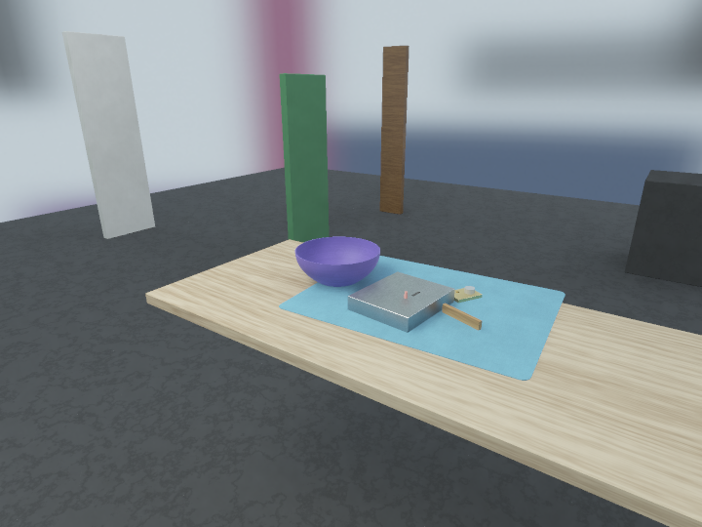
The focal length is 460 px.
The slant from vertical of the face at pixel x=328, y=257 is 40 deg.
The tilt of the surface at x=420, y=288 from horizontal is 1 deg.
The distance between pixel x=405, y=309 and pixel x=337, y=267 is 20.4cm.
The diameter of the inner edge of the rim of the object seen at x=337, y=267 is 21.0cm.
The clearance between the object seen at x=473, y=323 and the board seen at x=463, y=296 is 5.6cm.
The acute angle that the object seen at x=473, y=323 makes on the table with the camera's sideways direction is 54 deg.
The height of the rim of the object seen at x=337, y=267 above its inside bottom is 7.2cm.
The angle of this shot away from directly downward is 69 deg.
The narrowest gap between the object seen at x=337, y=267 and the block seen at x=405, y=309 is 4.0cm.
